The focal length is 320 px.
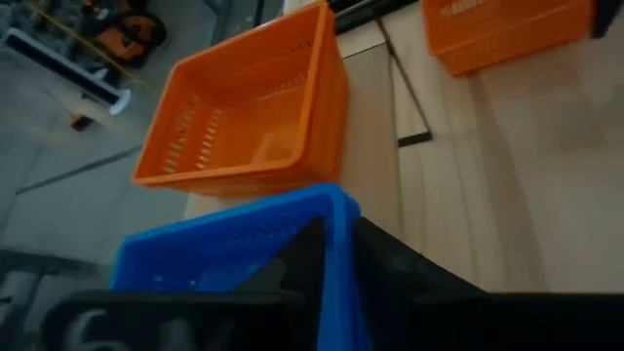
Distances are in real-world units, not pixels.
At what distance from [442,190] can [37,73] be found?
4.72 metres

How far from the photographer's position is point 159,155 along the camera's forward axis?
246 mm

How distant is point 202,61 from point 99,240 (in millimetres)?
2632

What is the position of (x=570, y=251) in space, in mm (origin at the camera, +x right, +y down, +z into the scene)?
(198, 55, 241)

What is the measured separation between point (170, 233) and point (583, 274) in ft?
0.94

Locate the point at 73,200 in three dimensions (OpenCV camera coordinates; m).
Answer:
(-2.194, 0.187, 2.850)

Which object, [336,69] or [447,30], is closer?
[336,69]

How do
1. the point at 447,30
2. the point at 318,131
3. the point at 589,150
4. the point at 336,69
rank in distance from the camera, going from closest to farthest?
the point at 318,131, the point at 336,69, the point at 589,150, the point at 447,30

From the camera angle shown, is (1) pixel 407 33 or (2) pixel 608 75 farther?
(1) pixel 407 33

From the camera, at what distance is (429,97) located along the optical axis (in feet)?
1.19

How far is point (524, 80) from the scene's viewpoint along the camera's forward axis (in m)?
0.31

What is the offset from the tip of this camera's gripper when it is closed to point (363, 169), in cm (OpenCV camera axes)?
(2.1, -2.6, 9.2)

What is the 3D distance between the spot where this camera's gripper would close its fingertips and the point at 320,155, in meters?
0.08

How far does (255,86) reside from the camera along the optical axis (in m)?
0.28

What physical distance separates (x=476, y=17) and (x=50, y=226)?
3.69 m

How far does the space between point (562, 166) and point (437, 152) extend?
0.11 metres

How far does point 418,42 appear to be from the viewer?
0.40 metres

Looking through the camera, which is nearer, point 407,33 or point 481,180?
point 481,180

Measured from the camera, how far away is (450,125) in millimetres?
334

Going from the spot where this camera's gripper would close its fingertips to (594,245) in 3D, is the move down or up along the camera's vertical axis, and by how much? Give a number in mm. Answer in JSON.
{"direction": "down", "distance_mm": 30}

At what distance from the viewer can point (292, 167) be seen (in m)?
0.16

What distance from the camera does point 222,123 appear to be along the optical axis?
0.30m

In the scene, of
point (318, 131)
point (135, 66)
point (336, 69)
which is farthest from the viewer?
point (135, 66)

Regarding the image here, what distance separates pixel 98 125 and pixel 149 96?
81.1cm

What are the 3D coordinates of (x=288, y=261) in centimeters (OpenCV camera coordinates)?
(-0.6, 1.8, 7.1)

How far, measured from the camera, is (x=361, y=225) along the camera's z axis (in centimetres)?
9.7

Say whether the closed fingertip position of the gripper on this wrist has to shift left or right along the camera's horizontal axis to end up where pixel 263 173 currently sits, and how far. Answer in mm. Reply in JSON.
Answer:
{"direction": "left", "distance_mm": 38}
